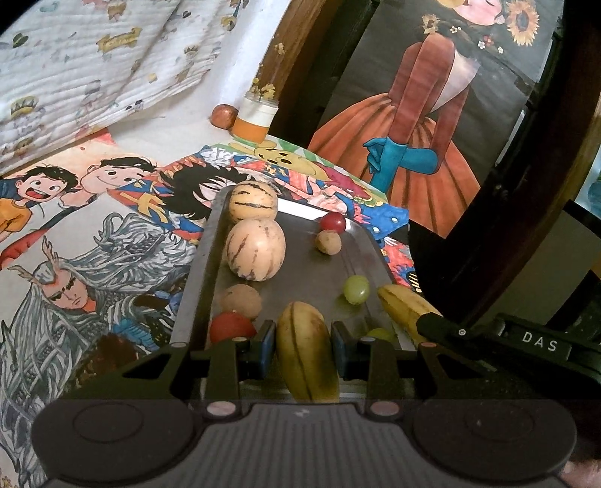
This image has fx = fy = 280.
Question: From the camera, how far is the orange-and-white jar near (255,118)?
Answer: 53.3 cm

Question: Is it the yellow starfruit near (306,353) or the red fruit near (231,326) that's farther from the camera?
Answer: the red fruit

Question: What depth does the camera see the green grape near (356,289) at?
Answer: 25.3 cm

